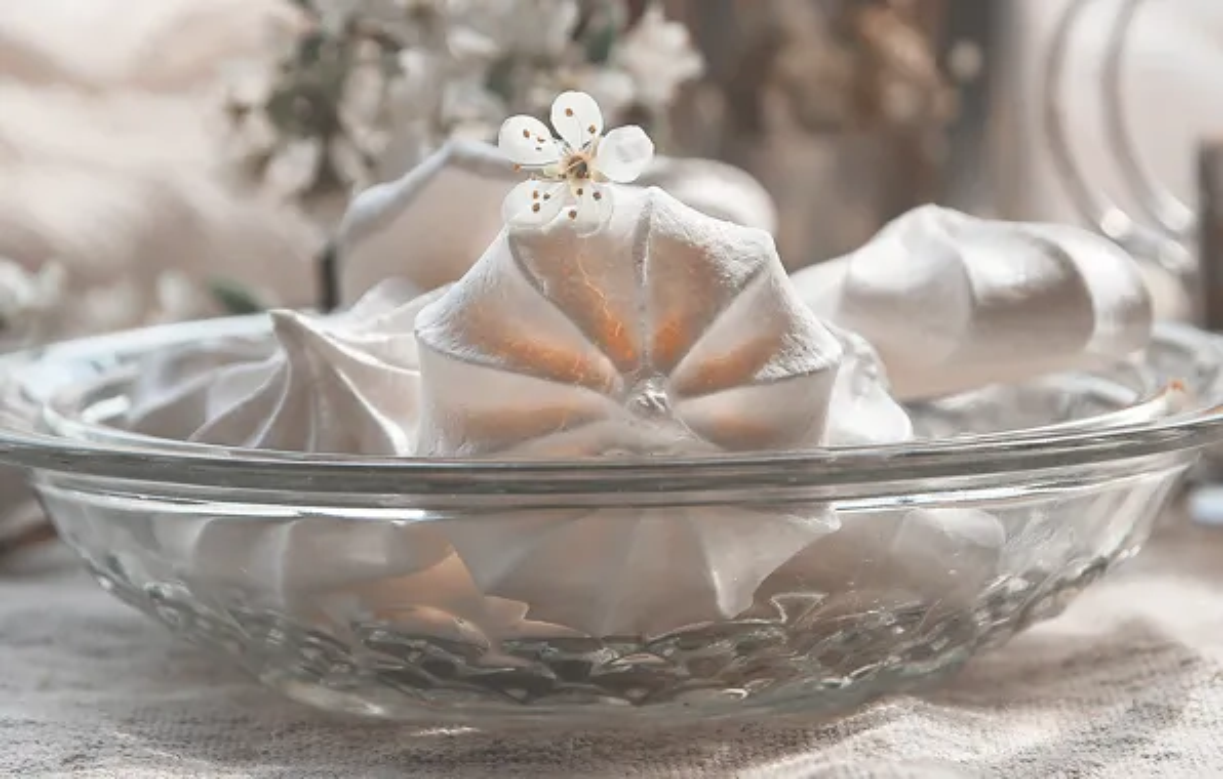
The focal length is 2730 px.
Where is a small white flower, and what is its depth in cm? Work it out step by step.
Pixel: (571, 165)
Edges: (501, 208), (643, 132)
Size in the image = sqrt((643 - 501)^2 + (208 - 132)^2) = 161 px
True size ≈ 2.5 cm
Distance from the camera = focal length * true size / size in the image = 2730 * 2.5 / 161 = 42.4 cm
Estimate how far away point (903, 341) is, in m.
0.485
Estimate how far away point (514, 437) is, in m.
0.418
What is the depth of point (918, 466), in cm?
41.6
